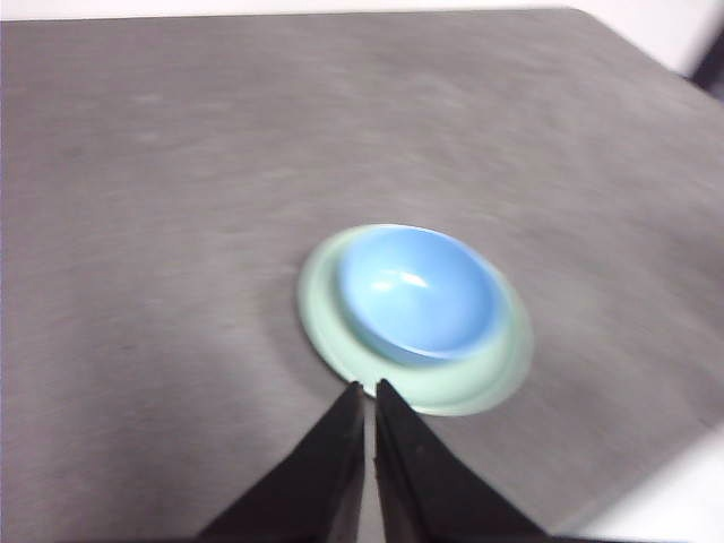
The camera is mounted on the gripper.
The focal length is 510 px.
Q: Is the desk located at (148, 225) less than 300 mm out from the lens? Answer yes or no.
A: No
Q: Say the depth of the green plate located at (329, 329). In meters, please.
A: 0.444 m
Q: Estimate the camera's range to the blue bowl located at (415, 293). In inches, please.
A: 19.0 in
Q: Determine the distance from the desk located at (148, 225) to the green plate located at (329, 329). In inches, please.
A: 7.8 in
